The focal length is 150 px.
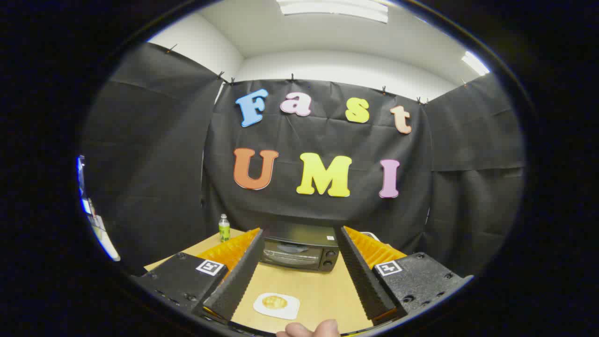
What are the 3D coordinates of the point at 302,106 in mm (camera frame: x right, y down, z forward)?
(-11, -596, 1052)

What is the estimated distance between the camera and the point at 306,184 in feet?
3.19

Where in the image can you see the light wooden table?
[323, 294]

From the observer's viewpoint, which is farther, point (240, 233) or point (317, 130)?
point (317, 130)

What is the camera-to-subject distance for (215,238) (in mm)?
721

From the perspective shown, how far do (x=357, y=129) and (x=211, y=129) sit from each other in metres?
1.10

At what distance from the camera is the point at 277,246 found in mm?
537

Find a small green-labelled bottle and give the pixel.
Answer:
[223,227]

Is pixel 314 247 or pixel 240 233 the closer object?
pixel 314 247

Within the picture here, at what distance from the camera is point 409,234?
89.1 cm

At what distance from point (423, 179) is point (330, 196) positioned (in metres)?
0.77

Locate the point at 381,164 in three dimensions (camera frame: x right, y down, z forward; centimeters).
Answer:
(53.8, -8.4, 95.8)

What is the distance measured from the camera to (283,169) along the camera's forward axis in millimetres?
992

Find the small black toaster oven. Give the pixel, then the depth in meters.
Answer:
[299,251], 0.513 meters

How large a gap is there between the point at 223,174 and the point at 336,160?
30.66 inches

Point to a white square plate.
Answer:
(275, 304)

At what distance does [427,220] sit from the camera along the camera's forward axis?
2.853 ft

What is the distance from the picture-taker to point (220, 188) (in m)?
0.95

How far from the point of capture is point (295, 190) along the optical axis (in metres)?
0.97

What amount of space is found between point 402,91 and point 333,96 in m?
0.76
